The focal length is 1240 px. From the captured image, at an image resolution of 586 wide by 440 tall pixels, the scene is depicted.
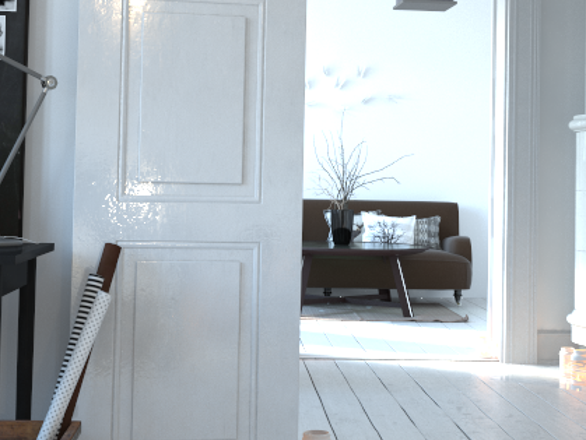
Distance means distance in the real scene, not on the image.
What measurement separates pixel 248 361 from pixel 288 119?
72 cm

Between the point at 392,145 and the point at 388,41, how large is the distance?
0.92 meters

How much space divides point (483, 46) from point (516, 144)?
420 cm

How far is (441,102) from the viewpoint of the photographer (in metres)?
10.8

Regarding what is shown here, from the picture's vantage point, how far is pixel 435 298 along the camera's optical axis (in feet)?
35.4

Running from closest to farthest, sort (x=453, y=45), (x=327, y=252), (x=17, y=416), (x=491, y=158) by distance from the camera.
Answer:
(x=17, y=416), (x=491, y=158), (x=327, y=252), (x=453, y=45)

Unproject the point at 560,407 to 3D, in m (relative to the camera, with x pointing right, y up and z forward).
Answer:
(1.16, -0.81, 5.46)

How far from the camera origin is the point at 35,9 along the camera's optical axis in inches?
145

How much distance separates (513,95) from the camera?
6.76m

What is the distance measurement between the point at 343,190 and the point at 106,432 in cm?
604

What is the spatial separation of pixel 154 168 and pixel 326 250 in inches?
210

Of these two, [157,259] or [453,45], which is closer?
[157,259]

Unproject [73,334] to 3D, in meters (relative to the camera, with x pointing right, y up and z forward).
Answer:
(-0.59, -0.31, 3.38)

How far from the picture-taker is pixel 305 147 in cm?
1075

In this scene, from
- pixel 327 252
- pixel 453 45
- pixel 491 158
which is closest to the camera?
pixel 491 158

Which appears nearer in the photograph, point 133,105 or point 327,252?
point 133,105

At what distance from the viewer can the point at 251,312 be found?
3648 mm

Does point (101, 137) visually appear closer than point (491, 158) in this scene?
Yes

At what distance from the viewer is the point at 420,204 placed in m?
10.6

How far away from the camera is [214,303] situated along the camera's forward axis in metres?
3.62

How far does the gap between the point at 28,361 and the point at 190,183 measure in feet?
2.21

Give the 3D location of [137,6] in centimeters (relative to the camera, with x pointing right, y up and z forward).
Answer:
(-45, 62, 355)

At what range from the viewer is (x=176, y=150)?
358cm
